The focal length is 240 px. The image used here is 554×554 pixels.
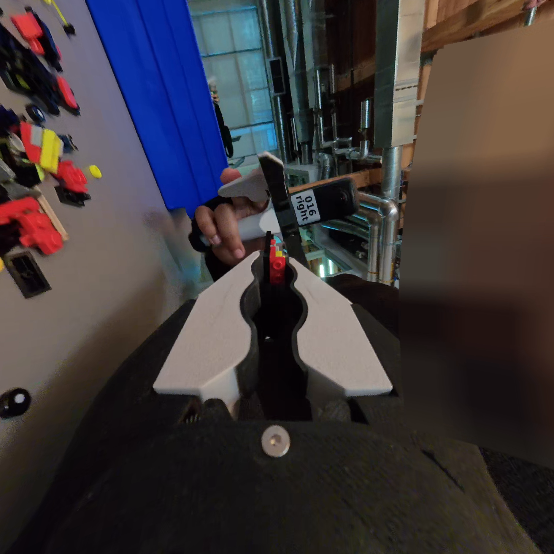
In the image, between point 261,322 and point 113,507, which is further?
point 261,322

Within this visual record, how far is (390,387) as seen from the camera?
64 mm

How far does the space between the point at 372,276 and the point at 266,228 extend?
3242 millimetres

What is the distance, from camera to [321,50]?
377.5 cm

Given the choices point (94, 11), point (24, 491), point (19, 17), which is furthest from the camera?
point (94, 11)

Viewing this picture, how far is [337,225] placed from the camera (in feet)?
12.81

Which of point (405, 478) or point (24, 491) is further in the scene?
point (24, 491)

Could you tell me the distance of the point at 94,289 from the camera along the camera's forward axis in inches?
5.13

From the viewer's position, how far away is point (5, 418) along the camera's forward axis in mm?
71

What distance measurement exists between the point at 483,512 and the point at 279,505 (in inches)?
1.49

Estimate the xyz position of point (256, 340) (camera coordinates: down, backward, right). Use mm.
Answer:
(21, -80, -7)

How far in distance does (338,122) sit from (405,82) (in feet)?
6.43

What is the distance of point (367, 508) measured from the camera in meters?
0.04

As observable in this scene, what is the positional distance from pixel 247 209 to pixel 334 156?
13.735ft

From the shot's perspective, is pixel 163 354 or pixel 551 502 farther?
pixel 551 502

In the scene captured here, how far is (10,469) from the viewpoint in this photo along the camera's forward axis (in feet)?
0.23

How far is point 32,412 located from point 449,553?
116 mm

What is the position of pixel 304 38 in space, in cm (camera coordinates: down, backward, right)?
(-379.8, -381.7, 45.2)

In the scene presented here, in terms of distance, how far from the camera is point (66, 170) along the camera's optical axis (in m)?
0.12

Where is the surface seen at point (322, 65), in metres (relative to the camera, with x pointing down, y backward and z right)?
(-3.340, -3.790, 0.727)

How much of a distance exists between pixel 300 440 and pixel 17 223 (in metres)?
0.12

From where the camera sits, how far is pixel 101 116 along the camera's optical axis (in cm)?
20.9

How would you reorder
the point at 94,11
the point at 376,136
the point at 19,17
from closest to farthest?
the point at 19,17 < the point at 94,11 < the point at 376,136
